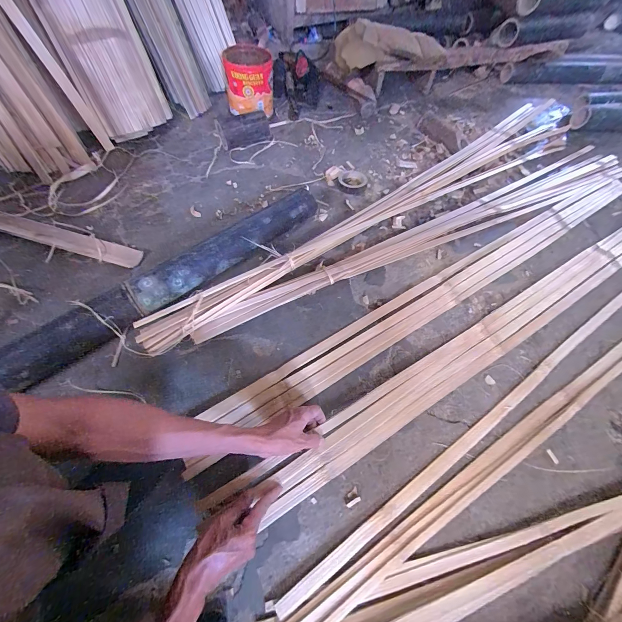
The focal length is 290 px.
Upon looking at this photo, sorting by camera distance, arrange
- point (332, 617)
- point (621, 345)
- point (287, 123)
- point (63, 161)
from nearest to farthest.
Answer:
point (332, 617), point (621, 345), point (63, 161), point (287, 123)

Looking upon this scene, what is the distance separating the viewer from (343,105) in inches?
41.28

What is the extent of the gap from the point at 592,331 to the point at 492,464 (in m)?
0.431

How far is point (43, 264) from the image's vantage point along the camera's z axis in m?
0.662

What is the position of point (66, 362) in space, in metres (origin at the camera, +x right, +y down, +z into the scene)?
(-0.456, 0.095, 0.546)

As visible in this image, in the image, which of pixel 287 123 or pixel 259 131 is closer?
pixel 259 131

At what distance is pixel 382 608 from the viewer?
16.65 inches

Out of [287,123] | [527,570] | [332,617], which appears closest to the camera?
[332,617]

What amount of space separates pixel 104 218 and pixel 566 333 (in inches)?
45.17

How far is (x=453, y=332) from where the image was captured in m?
0.666

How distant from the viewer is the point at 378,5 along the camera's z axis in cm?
130.9

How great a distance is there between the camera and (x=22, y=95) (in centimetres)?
71.2

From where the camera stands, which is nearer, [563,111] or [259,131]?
[259,131]

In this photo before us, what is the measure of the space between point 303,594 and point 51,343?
1.912 feet

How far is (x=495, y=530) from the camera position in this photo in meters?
0.481

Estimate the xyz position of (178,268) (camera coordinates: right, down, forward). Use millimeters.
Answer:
(-269, -86, 596)

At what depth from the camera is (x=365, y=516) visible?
0.483m

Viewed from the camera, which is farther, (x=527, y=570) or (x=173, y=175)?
(x=173, y=175)

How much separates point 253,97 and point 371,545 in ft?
3.873

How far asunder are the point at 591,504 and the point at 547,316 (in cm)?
38.1

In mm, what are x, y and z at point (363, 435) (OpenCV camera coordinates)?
(96, 228, 537)

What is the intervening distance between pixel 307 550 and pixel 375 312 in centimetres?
45.6

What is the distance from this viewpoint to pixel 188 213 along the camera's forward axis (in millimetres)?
776
